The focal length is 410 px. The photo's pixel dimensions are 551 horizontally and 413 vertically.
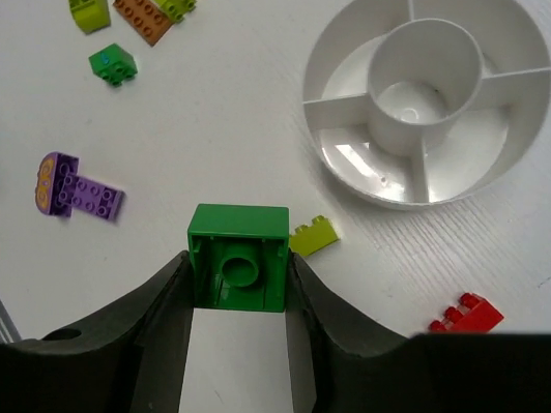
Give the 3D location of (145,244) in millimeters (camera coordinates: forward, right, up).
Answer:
(394, -128, -38)

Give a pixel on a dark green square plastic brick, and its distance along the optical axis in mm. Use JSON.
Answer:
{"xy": [237, 257], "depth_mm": 130}

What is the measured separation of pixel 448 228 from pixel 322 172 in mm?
114

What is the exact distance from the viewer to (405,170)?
0.322m

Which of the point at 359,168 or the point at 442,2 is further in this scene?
the point at 359,168

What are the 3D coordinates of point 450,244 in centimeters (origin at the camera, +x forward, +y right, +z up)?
(33.4, 14.2, -3.1)

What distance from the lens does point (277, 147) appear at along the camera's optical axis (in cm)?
37.2

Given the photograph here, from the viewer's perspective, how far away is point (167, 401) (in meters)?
0.096

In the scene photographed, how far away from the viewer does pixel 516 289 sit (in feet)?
1.051

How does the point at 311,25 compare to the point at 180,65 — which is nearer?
the point at 311,25

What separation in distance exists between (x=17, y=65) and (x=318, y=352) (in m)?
0.517

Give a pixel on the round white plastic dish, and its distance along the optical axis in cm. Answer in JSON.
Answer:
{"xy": [460, 158], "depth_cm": 31.3}

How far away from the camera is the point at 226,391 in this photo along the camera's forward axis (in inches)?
14.33

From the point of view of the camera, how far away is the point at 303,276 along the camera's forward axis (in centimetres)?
11.6

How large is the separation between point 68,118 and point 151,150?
0.357ft

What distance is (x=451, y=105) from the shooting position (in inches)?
11.93

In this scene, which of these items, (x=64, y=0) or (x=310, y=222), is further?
(x=64, y=0)

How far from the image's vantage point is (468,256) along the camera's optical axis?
330 mm

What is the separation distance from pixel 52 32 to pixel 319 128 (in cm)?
33.5
